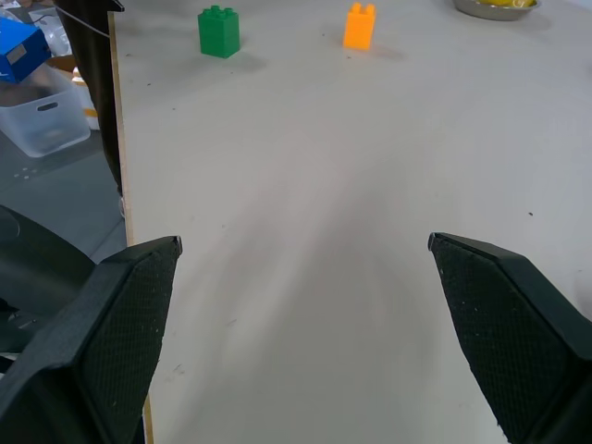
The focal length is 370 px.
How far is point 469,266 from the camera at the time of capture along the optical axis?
85 millimetres

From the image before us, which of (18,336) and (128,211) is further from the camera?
(18,336)

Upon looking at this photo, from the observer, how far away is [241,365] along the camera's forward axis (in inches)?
6.03

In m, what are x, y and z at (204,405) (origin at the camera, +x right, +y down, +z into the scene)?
(-0.033, 0.072, 0.141)

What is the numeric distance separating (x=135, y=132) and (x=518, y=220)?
0.271m

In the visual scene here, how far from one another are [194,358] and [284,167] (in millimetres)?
143

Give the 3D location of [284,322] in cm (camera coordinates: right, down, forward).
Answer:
(-0.3, 4.7, 16.9)

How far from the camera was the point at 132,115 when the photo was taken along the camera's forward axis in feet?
0.959

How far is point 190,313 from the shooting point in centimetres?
16.9

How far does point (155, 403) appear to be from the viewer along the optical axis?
0.140 m

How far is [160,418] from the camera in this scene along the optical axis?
13.6cm

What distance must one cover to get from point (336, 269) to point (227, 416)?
0.088m

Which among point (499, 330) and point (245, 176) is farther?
point (245, 176)

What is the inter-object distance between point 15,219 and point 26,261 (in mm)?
50

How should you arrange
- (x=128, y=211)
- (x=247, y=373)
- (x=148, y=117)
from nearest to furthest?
(x=247, y=373)
(x=128, y=211)
(x=148, y=117)

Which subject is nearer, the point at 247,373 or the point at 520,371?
the point at 520,371

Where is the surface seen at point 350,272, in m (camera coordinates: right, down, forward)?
(0.032, 0.027, 0.192)

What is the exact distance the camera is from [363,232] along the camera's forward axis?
21.3 centimetres

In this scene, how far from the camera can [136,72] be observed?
34.6 cm

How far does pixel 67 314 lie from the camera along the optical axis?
0.201 ft

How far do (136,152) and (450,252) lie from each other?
227 mm

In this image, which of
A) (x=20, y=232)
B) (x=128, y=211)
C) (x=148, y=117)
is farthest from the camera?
(x=20, y=232)

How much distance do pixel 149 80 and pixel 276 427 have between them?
315mm
